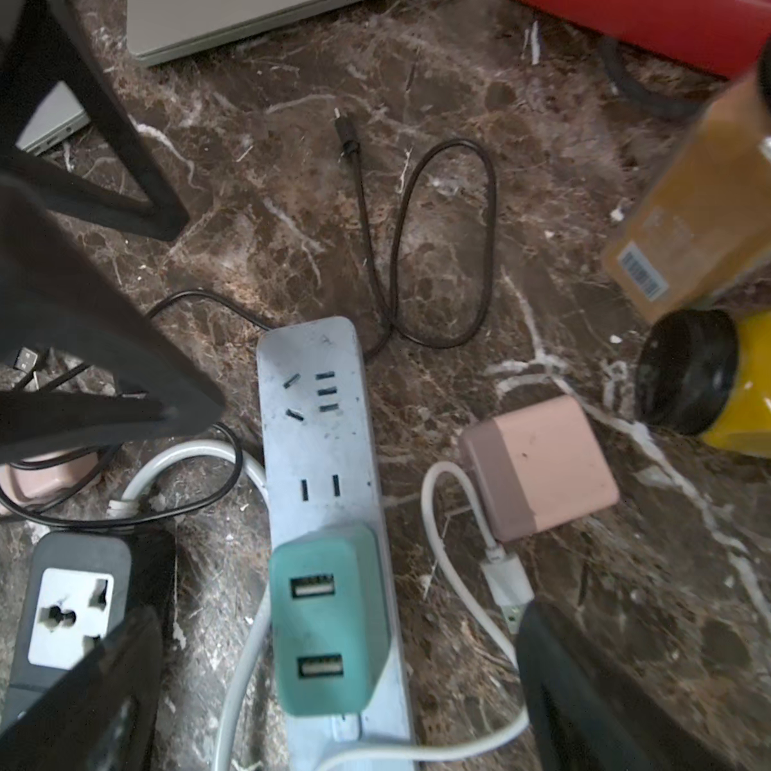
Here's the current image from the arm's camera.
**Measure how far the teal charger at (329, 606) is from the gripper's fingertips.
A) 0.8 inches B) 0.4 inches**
A

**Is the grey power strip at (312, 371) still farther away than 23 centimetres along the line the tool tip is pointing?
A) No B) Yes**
A

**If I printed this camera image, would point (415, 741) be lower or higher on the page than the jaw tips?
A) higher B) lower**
B

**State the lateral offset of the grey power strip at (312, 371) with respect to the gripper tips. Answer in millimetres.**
13 millimetres to the left

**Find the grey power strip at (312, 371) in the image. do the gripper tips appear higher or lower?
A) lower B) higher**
A

